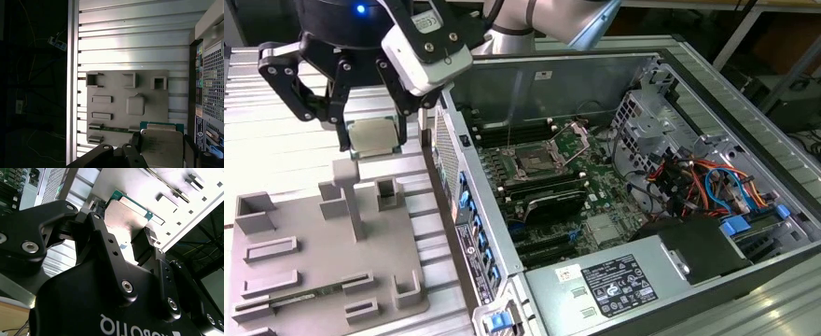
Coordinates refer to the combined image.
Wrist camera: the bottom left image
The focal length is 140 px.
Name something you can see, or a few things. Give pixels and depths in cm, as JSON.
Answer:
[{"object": "cpu", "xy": [126, 217], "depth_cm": 14.1}]

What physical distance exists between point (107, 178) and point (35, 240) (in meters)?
0.283

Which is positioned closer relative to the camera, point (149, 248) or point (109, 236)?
point (109, 236)

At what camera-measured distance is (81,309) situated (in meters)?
0.058

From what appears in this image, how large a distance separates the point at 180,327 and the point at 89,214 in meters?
0.099

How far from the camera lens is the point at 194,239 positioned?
53.19 inches

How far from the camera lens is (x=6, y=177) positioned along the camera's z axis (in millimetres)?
288

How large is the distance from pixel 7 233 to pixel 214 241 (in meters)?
1.284

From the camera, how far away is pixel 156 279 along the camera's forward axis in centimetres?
9.6

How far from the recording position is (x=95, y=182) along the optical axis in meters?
0.310

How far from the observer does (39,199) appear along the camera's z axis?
7.06 inches

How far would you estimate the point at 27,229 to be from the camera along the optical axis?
7.0cm

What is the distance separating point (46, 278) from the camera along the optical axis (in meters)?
0.068

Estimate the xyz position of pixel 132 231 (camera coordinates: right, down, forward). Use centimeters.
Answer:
(2.3, -2.3, 15.3)

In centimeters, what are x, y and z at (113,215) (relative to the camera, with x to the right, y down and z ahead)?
(0.2, -3.6, 13.9)

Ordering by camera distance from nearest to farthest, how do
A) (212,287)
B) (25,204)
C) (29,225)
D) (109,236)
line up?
(29,225)
(109,236)
(25,204)
(212,287)

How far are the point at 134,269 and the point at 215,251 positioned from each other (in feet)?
5.618

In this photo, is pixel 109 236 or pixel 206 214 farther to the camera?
pixel 206 214
